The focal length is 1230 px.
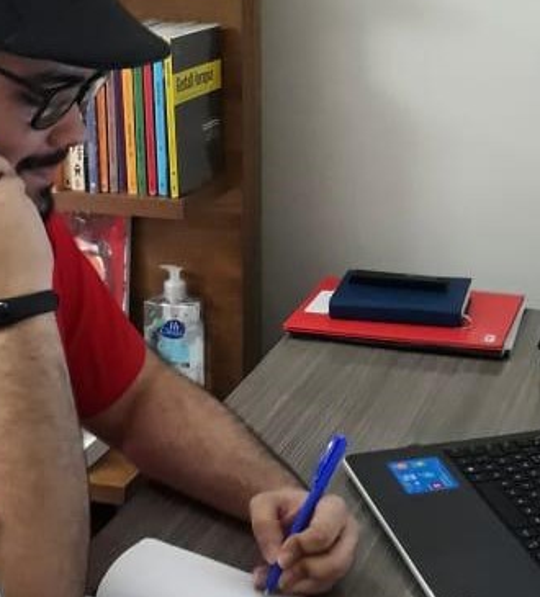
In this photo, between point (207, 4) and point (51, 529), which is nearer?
point (51, 529)

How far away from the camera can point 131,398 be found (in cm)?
141

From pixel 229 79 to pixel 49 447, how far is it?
3.38 feet

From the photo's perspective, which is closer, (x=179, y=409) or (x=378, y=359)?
(x=179, y=409)

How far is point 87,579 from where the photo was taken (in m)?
1.10

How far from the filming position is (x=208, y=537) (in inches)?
47.4

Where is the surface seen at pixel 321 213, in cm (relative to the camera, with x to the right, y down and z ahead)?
(9, -14, 207)

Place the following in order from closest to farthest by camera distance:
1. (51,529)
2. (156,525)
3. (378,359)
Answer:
(51,529)
(156,525)
(378,359)

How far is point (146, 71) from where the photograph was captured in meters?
1.81

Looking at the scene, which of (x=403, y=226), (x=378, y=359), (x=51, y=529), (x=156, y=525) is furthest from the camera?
(x=403, y=226)

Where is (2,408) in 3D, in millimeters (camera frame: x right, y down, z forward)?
(-224, 92, 1031)

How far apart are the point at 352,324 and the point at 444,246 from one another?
1.20 feet

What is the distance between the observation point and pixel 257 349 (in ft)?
6.92

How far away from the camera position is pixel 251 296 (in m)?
2.05

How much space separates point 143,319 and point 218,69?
443 millimetres

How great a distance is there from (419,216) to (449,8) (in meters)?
0.33

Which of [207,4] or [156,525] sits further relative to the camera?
[207,4]

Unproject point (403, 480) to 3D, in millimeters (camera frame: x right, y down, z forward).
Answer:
(139, 189, 1263)

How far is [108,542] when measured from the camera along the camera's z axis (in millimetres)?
1176

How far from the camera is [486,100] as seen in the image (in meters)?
1.92

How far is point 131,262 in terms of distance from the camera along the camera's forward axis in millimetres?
2076

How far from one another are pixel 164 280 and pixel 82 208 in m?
0.21

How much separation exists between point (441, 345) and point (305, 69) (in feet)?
1.91
